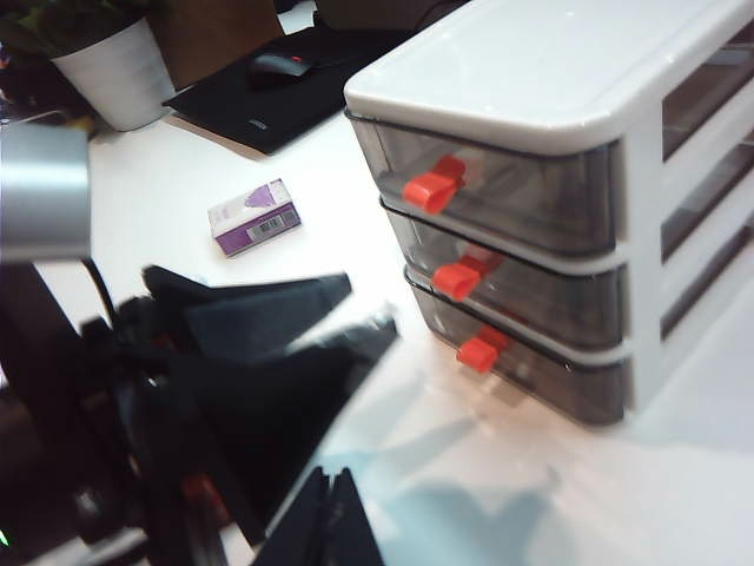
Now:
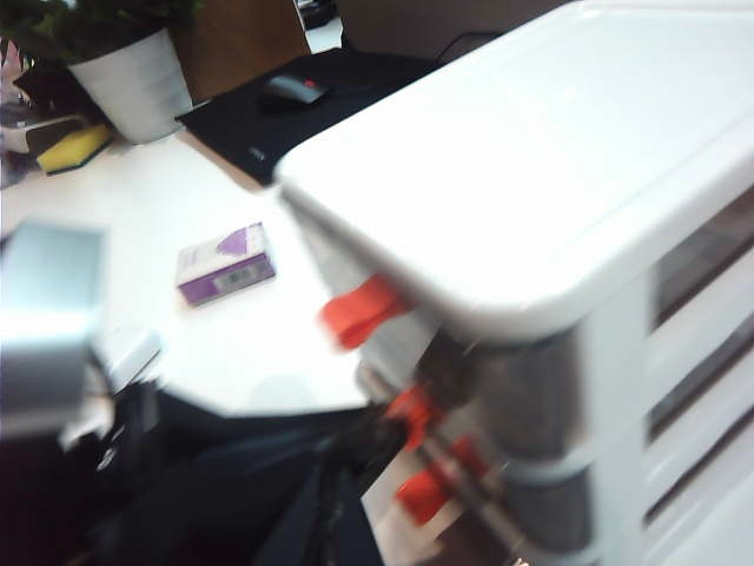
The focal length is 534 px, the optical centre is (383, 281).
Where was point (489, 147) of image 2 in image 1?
[527, 46]
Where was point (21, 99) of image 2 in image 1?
[2, 98]
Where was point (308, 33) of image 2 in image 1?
[279, 16]
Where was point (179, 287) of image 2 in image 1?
[216, 238]
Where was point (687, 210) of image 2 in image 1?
[685, 57]
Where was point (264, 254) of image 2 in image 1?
[291, 203]
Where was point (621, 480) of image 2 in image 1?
[645, 281]
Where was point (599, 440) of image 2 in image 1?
[632, 239]
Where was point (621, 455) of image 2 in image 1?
[645, 258]
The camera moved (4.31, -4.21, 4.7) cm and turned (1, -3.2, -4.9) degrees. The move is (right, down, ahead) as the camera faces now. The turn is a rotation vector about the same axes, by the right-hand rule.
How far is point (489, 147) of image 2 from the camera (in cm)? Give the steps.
In image 1: (527, 46)
Lens distortion: small
Corrected for the turn = (527, 46) rotated by (-1, 3.2, 4.9) degrees = (578, 67)
Parallax in x = 578 - 489 = 89 px
Pixels from centre = 578 - 383 = 195 px
Depth = (focal length · move right - pixels from centre · move ahead) / parallax = (534 · 4.31 - 195 · 4.7) / 89 = (2301.54 - 916.5) / 89 = 1385.04 / 89 = 15.6 cm
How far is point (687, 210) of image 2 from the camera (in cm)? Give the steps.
In image 1: (685, 57)
Lens distortion: small
Corrected for the turn = (685, 57) rotated by (-1, 3.2, 4.9) degrees = (742, 89)
Parallax in y = 89 - 210 = -121 px
Pixels from centre = 89 - 281 = -192 px
Depth = (focal length · move down - pixels from centre · move ahead) / parallax = (534 · (-4.21) - (-192) · 4.7) / (-121) = (-2248.14 - (-902.4)) / (-121) = -1345.74 / (-121) = 11.1 cm
